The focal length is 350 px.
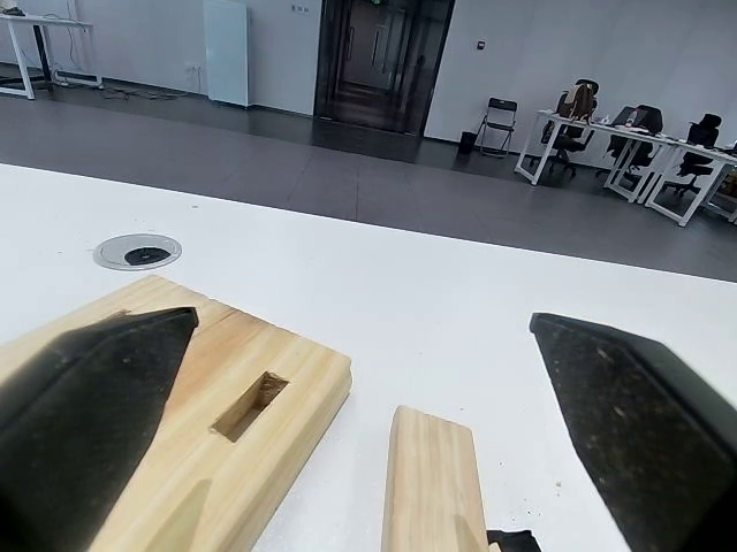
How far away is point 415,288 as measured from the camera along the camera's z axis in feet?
1.040

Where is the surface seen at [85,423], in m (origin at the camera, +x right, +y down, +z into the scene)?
(-0.046, 0.021, 0.057)

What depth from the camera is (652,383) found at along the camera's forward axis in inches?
2.37

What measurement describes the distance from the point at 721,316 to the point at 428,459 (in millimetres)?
436

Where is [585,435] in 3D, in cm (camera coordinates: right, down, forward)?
(4.7, 3.0, 7.5)

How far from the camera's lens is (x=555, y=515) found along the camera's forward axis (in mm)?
160

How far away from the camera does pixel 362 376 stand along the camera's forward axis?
210mm

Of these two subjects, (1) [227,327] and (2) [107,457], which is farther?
(1) [227,327]

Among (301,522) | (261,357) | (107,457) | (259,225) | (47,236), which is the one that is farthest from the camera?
(259,225)

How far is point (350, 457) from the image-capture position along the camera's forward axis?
0.538 feet

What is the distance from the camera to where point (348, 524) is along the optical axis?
0.141 m

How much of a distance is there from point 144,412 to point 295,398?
3.80 inches

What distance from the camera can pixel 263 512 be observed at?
0.135m

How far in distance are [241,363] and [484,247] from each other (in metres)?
0.340

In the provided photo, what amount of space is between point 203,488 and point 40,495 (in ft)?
0.309

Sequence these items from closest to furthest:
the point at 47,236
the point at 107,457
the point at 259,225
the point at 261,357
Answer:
1. the point at 107,457
2. the point at 261,357
3. the point at 47,236
4. the point at 259,225

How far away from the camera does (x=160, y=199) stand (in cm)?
37.9

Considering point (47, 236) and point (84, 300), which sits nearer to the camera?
point (84, 300)

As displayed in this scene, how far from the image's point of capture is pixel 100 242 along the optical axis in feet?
0.950

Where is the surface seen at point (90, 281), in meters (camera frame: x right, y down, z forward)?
(-0.192, -0.010, 0.243)

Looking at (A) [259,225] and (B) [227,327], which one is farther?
(A) [259,225]

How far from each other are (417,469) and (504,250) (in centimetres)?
34.4

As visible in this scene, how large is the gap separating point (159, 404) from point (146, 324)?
1.9cm
